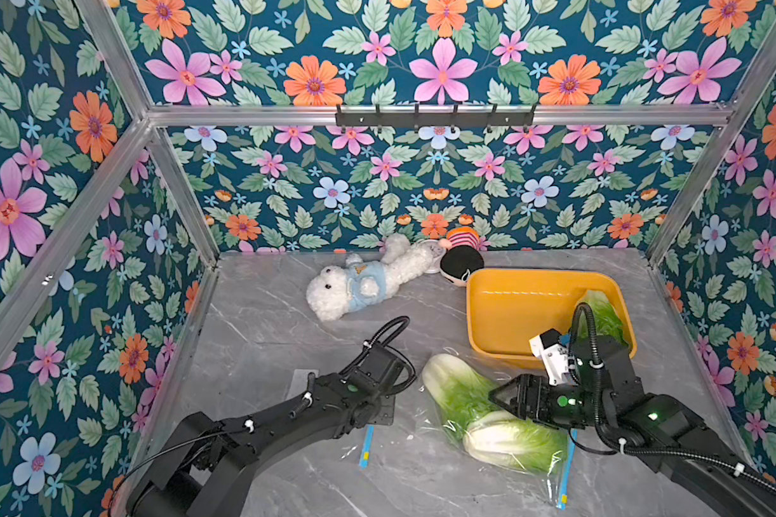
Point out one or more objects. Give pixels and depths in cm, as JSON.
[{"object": "white plush bunny blue shirt", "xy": [332, 292], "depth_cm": 104.0}, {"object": "black striped plush toy", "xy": [461, 255], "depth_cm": 113.4}]
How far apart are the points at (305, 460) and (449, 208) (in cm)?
66.6
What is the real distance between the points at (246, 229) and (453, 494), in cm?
81.5
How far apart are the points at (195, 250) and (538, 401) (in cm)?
96.0
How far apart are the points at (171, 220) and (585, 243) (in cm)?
104.1
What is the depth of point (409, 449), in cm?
90.4
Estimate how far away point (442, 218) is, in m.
1.17
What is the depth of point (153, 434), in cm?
97.4
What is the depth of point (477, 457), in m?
0.84
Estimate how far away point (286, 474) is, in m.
0.87
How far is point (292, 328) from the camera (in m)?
1.08
